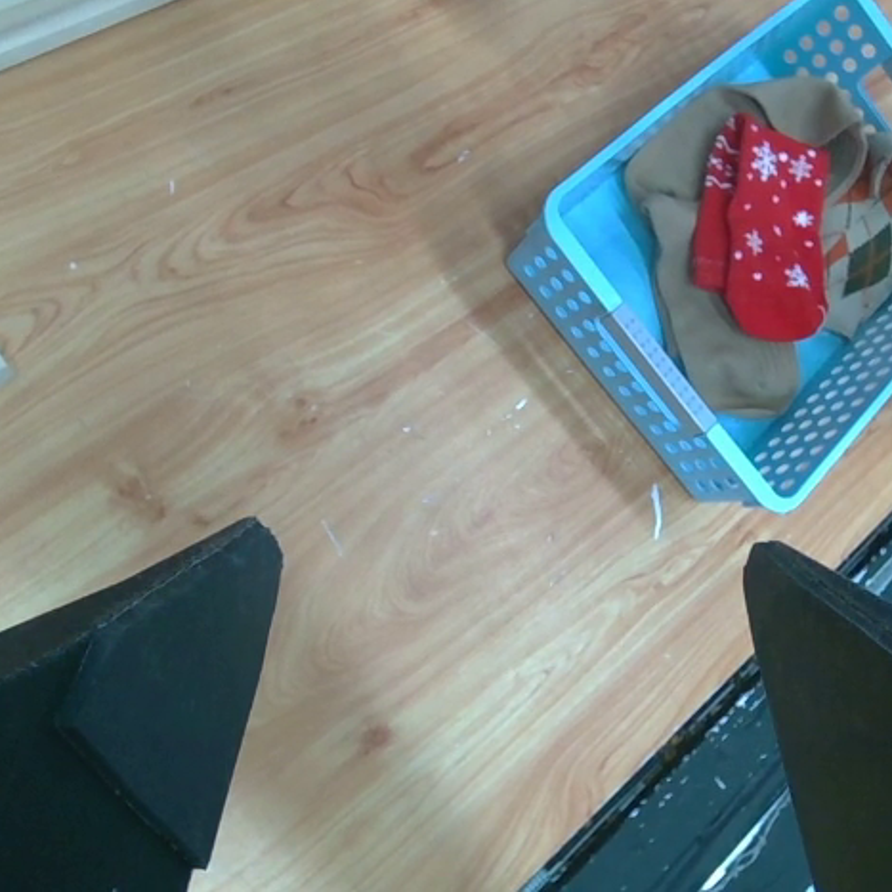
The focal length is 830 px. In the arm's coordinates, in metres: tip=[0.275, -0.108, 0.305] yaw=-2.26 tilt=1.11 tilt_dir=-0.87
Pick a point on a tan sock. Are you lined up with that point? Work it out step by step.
Tan sock: at (698, 339)
Where the gripper would land if lowered straight down: (308, 584)
Offset right in the picture ≈ 0.221 m
Offset up in the picture ≈ 0.155 m
Picture right, in the arm's axes = (cos(yaw), sin(yaw)) = (cos(-2.26), sin(-2.26)) = (-0.636, -0.772)
Picture up, in the arm's axes = (-sin(yaw), cos(yaw)) = (0.772, -0.636)
Move = offset right * picture right + offset up * picture up = 0.221 * (-0.636, -0.772) + 0.155 * (0.772, -0.636) = (-0.021, -0.269) m
New position = tip + move = (0.275, -0.108) + (-0.021, -0.269) = (0.254, -0.377) m
Distance to move = sqrt((-0.021)^2 + (-0.269)^2) = 0.270 m
Lined up (within 0.02 m)? 0.270 >= 0.02, so no
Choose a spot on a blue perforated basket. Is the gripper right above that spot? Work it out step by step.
Blue perforated basket: at (621, 367)
Where the gripper would land if lowered straight down: (308, 584)
Offset right in the picture ≈ 0.159 m
Offset up in the picture ≈ 0.123 m
Picture right, in the arm's axes = (cos(yaw), sin(yaw)) = (cos(-2.26), sin(-2.26)) = (-0.636, -0.772)
Picture up, in the arm's axes = (-sin(yaw), cos(yaw)) = (0.772, -0.636)
Move = offset right * picture right + offset up * picture up = 0.159 * (-0.636, -0.772) + 0.123 * (0.772, -0.636) = (-0.006, -0.201) m
New position = tip + move = (0.275, -0.108) + (-0.006, -0.201) = (0.269, -0.309) m
Distance to move = sqrt((-0.006)^2 + (-0.201)^2) = 0.201 m
Lined up (within 0.02 m)? 0.201 >= 0.02, so no
